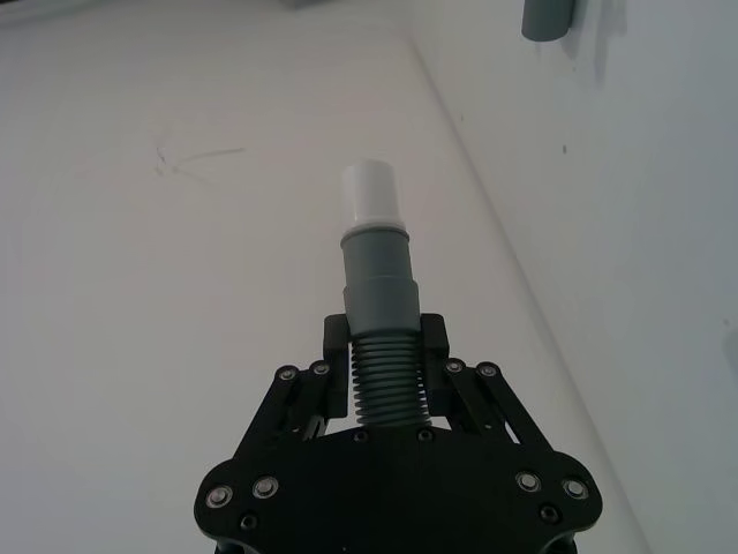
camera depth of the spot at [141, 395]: 42.4 centimeters
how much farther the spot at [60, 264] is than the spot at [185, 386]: 7.1 centimeters
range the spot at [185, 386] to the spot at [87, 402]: 9.3 centimeters
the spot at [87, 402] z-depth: 42.2 centimeters
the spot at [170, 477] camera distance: 39.0 centimeters
